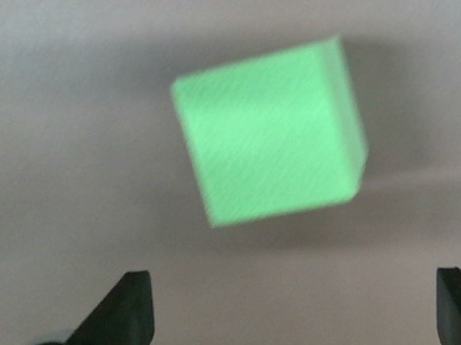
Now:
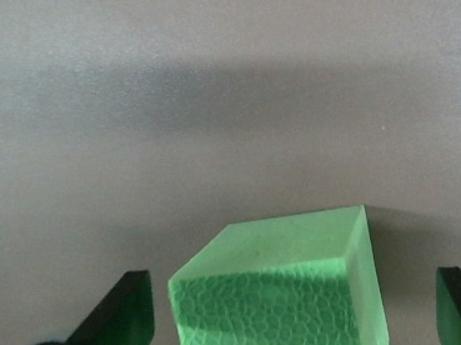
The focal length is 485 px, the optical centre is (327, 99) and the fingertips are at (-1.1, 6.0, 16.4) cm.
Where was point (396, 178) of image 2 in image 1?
[365, 6]
